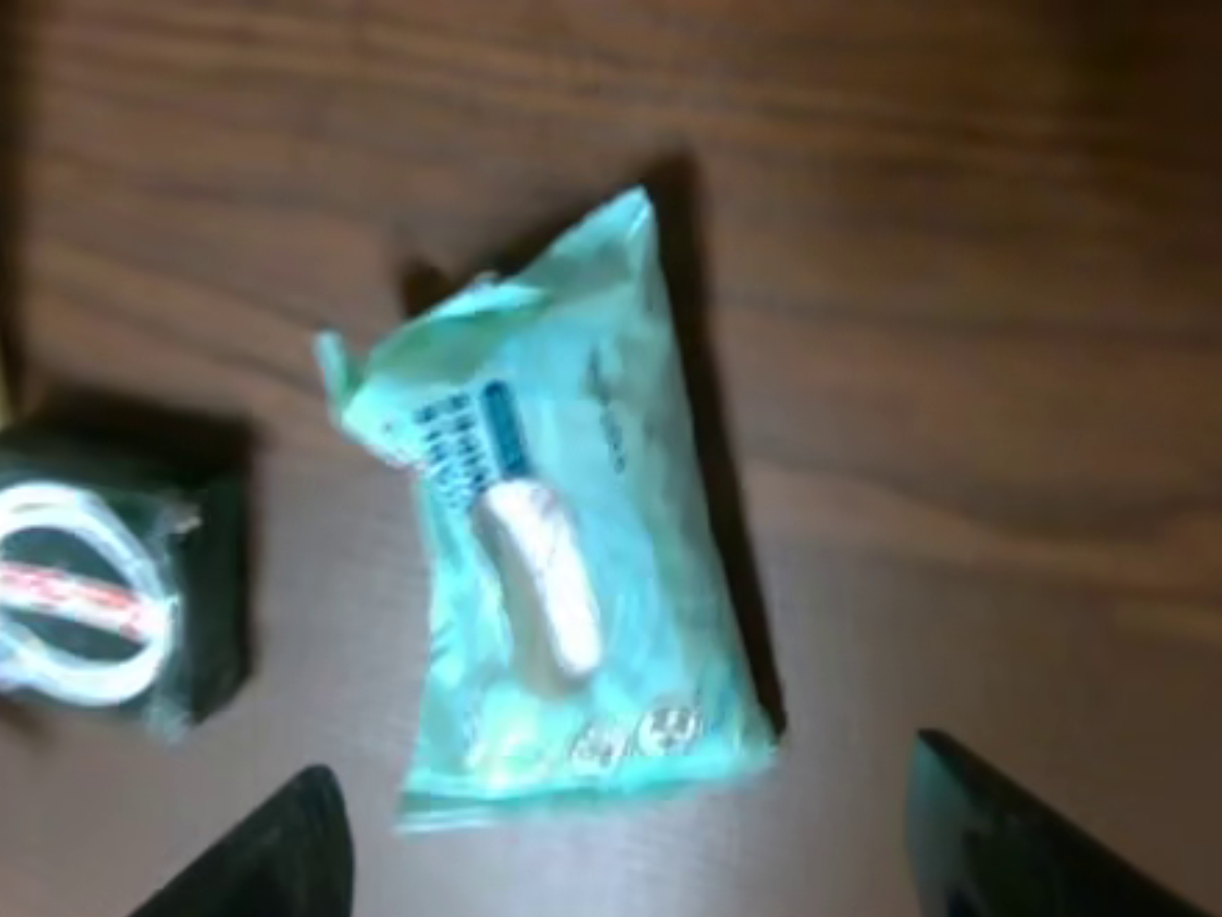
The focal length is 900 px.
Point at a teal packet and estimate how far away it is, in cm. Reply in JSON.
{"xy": [517, 398], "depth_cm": 15.7}
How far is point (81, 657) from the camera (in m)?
0.214
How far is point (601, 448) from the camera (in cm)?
16.3
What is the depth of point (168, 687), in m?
0.211
